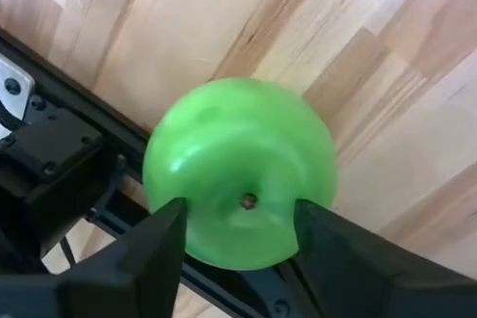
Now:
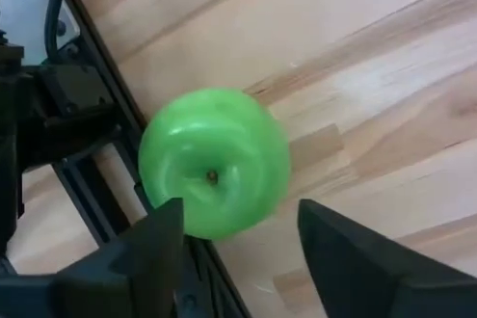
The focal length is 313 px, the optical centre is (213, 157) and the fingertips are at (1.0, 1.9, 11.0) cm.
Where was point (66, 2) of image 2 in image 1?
[5, 56]
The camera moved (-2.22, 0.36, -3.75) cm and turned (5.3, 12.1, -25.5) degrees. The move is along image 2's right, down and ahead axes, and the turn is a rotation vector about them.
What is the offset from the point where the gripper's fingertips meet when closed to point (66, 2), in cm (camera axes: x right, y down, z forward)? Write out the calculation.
In image 1: (5, 56)
Lens distortion: small
With the camera's turn undone = (5, 56) rotated by (-5.3, -12.1, 25.5) degrees = (-22, -31)
Shift in x = -22 - 66 = -88 px
Pixels from centre = -22 - 213 = -235 px
Depth = (focal length × move right - pixels from centre × move ahead) / shift = (313 × (-2.22) - (-235) × (-3.75)) / (-88) = (-694.86 - 881.25) / (-88) = -1576.11 / (-88) = 17.9 cm
Right of the camera = (x - centre x) × depth / focal length = (66 - 213) × 17.9 / 313 = -8.4 cm
Down from the camera = (y - centre y) × depth / focal length = (2 - 157) × 17.9 / 313 = -8.9 cm
Offset = (right, down, depth) - fingertips = (-8.4, -8.9, 17.9) - (1.0, 1.9, 11.0) = (-9.4, -10.8, 6.9) cm
Would closing now pinch that exact spot? no
